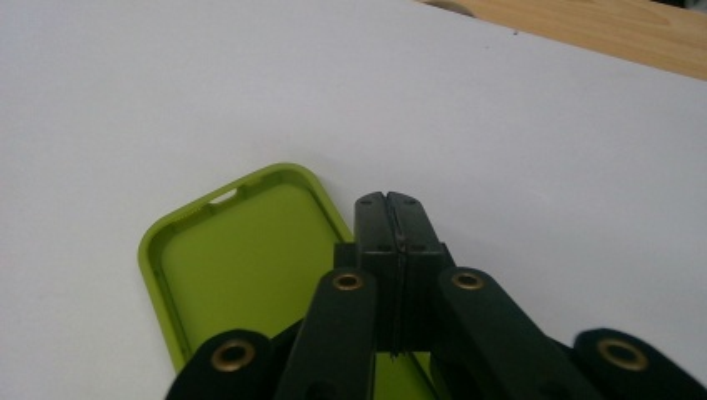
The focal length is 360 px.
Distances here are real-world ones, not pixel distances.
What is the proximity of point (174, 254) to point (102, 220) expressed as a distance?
4.3cm

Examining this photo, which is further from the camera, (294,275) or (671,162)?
(671,162)

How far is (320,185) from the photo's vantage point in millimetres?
154

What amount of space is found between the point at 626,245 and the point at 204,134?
0.199 metres

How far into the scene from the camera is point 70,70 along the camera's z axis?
202mm

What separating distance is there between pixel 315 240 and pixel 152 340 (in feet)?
0.236

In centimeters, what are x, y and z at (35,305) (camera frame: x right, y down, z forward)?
(-12.5, 4.2, 14.2)

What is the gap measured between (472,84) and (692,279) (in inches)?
5.09

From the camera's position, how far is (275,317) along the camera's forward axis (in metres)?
0.136

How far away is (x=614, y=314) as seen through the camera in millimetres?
139

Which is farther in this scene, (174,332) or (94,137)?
(94,137)

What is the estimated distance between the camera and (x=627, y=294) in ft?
0.467

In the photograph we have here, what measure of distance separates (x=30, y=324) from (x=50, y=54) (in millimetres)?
158

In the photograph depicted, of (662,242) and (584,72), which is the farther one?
(584,72)

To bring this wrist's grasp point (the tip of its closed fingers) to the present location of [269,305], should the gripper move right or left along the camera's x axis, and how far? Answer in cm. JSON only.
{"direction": "left", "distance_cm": 4.1}

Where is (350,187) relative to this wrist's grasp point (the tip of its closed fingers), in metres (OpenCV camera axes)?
(-0.010, -0.012, 0.054)

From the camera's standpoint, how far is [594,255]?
150 mm

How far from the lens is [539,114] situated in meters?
0.186

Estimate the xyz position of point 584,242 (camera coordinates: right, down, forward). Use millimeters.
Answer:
(98, 18, 153)

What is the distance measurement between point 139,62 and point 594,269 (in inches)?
9.93

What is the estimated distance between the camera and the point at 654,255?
0.491 feet

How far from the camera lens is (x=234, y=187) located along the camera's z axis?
153 mm

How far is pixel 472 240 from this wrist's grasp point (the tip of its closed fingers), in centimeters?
6.0

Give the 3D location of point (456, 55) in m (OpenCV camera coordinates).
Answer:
(0.059, -0.082, 0.206)

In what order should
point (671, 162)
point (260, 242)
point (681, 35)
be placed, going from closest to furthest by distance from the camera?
point (260, 242) → point (671, 162) → point (681, 35)

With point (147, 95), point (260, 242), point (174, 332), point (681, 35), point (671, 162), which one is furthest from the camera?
point (681, 35)

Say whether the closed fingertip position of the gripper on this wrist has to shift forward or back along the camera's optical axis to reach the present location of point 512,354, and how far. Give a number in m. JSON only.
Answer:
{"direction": "back", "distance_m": 0.060}
